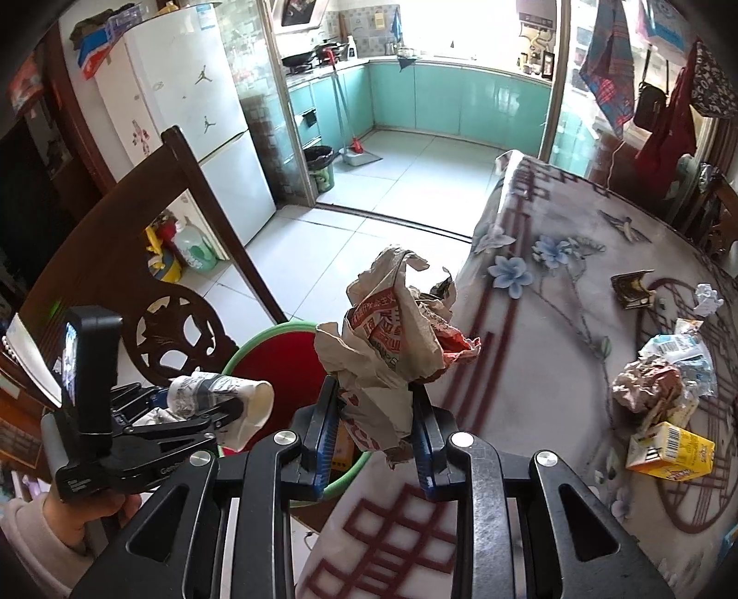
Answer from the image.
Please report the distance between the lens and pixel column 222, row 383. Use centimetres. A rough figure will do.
I'd say 20 centimetres.
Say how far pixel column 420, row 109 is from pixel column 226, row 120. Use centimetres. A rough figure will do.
Just about 173 centimetres.
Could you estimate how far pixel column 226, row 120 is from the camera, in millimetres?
Somewhere near 1041 millimetres.
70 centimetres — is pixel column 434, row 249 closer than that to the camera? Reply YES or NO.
NO
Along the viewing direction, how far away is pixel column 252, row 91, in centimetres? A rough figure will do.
Roughly 112 centimetres.
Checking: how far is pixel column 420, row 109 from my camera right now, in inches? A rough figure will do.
Approximately 80 inches.
